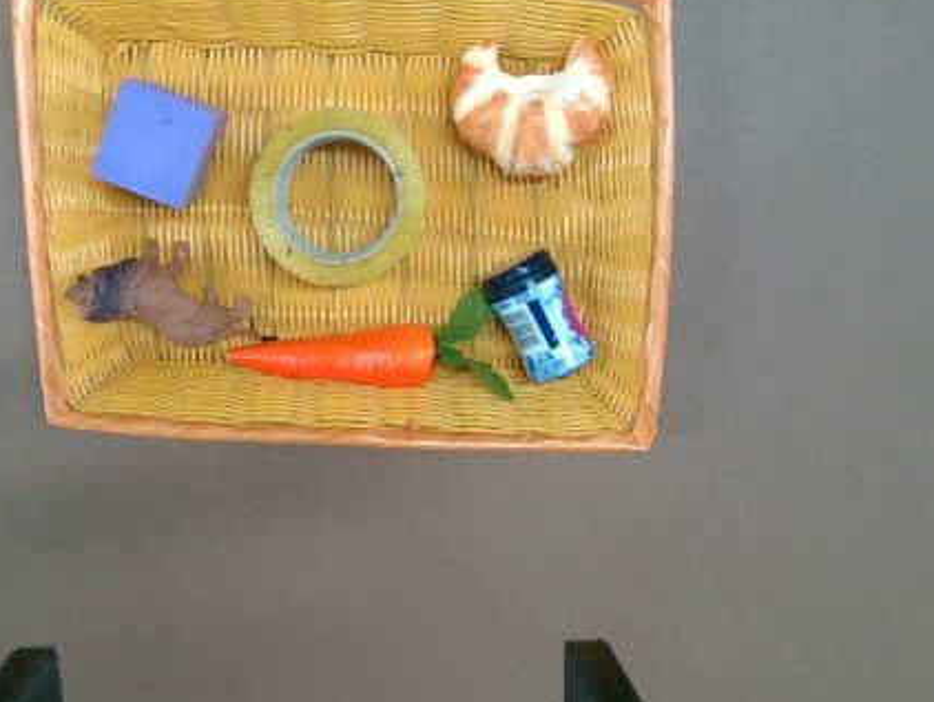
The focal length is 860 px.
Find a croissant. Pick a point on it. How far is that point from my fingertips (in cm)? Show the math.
Where the fingertips would meet: at (316, 656), depth: about 16.4 cm
Croissant: at (527, 120), depth: about 52.7 cm
Forward = object depth - fingertip depth = 52.7 - 16.4 = 36.3 cm
Right of the fingertips: about 10.6 cm
Down from the fingertips: about -19.8 cm
Distance = sqrt(forward^2 + right^2 + down^2) = sqrt(36.3^2 + 10.6^2 + (-19.8)^2) = 42.7 cm
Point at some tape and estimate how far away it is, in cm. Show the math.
Pixel: (319, 264)
Edge pixels: (338, 109), (338, 286)
Span in the image = 286 - 109 = 177 px
Real span: about 11.2 cm
Distance from the camera = focal length * real span / span in the image = 860 * 11.2 / 177 = 54.4 cm
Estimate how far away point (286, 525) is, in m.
0.629
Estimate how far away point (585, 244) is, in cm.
58.4
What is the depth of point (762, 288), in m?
0.591
